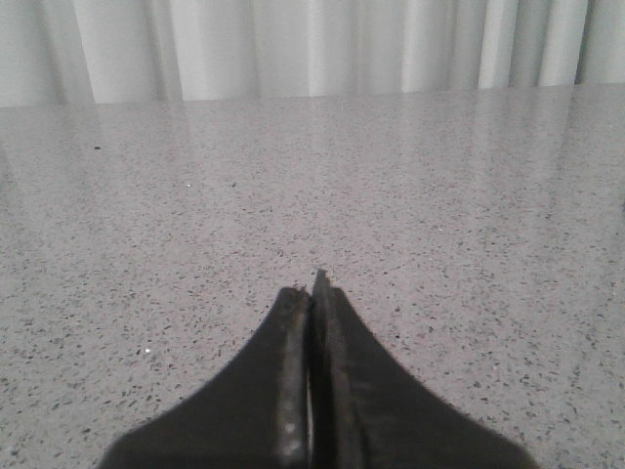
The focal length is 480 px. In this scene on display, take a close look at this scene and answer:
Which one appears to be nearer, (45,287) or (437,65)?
(45,287)

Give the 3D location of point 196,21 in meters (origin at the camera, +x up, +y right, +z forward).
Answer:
(0.254, -0.154, 0.638)

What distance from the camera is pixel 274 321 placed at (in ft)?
0.325

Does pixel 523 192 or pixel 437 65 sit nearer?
pixel 523 192

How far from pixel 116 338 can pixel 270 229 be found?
124 mm

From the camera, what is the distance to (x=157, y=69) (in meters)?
0.697

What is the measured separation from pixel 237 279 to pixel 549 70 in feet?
1.959

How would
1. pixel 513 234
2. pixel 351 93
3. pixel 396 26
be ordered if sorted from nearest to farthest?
pixel 513 234, pixel 396 26, pixel 351 93

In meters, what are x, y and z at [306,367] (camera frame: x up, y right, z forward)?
(-0.029, -0.001, 0.090)

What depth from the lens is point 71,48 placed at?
2.218ft

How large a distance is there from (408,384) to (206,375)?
0.146m

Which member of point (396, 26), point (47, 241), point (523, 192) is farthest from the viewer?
point (396, 26)

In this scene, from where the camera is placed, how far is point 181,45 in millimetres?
664

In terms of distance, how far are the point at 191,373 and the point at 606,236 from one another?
251 mm

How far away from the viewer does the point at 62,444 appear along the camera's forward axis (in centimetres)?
17.6

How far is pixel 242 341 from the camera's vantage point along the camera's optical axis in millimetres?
222

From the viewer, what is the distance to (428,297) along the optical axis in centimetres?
24.5

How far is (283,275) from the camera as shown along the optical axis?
270 mm

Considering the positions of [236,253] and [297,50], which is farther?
[297,50]

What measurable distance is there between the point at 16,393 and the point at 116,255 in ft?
0.360

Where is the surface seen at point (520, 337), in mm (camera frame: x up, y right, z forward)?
(-56, 93, 216)

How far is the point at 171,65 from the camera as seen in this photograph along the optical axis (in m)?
0.690

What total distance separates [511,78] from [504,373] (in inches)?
22.99
